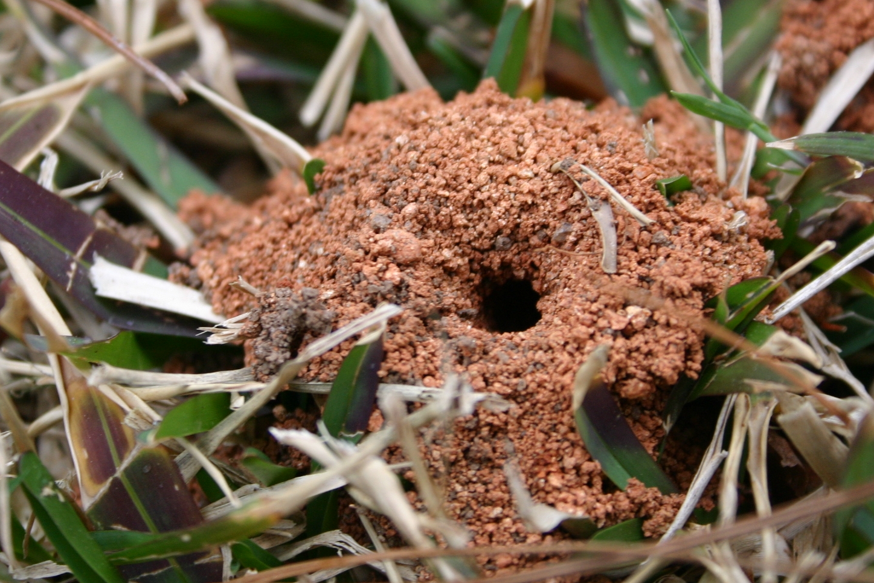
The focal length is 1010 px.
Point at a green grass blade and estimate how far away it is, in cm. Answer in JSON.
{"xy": [197, 535], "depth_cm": 8.9}
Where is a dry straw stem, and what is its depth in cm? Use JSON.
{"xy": [714, 32], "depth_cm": 11.7}
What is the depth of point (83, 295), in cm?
11.1
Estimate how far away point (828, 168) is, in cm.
10.7
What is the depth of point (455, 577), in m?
0.085
